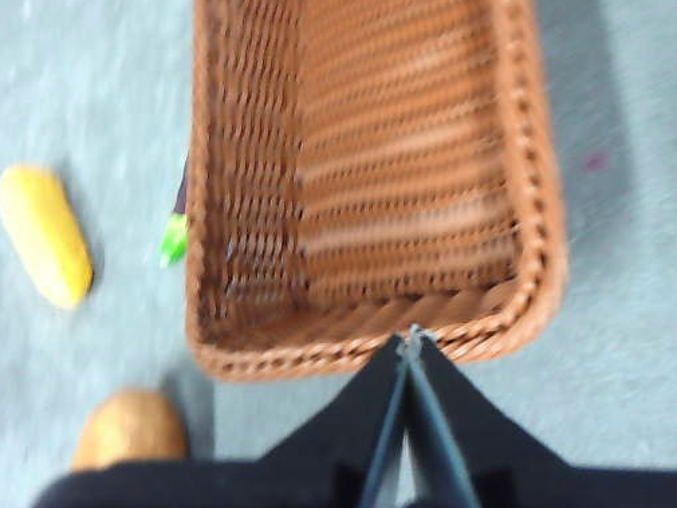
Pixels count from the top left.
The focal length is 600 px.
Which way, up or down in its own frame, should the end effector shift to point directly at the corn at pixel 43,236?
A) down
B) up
A) down
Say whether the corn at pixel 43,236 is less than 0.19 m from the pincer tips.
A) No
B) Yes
A) No
